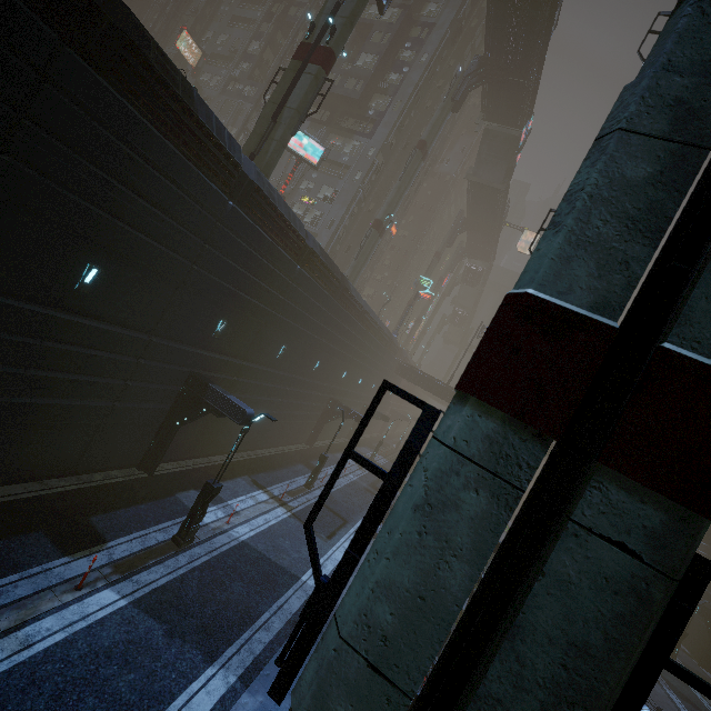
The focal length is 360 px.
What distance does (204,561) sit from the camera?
12.8m

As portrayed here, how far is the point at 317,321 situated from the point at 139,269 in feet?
42.1

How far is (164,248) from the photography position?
1221 centimetres

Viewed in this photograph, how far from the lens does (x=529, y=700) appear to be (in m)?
2.80

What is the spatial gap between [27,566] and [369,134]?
43.8 meters

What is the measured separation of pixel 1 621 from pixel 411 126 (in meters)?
53.2

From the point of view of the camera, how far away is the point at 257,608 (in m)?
12.0

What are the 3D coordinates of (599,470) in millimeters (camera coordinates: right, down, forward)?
(2011, 948, 2932)

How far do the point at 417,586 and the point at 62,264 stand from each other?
39.5ft

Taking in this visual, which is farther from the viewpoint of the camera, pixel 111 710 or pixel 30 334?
pixel 30 334

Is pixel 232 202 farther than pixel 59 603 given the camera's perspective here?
Yes

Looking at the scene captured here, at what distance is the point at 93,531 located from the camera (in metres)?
11.5

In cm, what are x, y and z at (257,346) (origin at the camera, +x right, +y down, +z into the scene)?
(-544, -52, 1969)

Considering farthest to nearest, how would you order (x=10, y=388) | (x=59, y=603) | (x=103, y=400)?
(x=103, y=400), (x=10, y=388), (x=59, y=603)

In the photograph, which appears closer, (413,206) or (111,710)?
(111,710)

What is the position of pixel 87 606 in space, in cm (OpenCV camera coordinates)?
(-693, 647, 919)

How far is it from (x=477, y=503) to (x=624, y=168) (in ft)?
11.0

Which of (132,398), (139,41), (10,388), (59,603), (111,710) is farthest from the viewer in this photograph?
(132,398)

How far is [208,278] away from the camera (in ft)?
47.0

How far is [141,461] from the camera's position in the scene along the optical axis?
51.6ft

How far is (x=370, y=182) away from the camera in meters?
40.5

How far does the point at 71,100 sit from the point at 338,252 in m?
37.0

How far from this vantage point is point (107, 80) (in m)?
9.12
